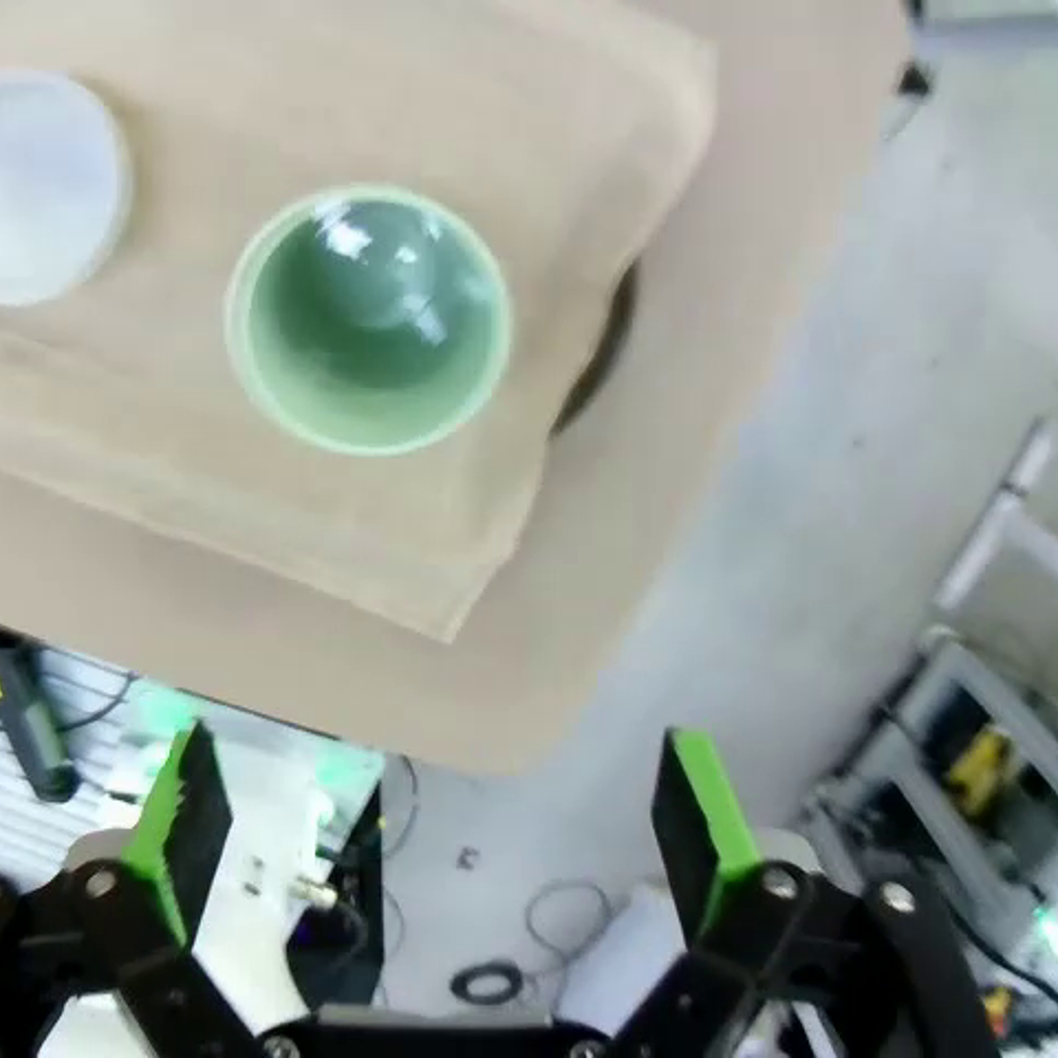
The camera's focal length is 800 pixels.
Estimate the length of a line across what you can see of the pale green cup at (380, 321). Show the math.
Physical span ≈ 9.1 cm
Opposite edges: (228, 321), (512, 321)
Span in pixels = 512 − 228 = 284 px
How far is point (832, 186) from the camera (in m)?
0.383
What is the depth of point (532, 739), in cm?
54.5
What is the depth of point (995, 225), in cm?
122.5
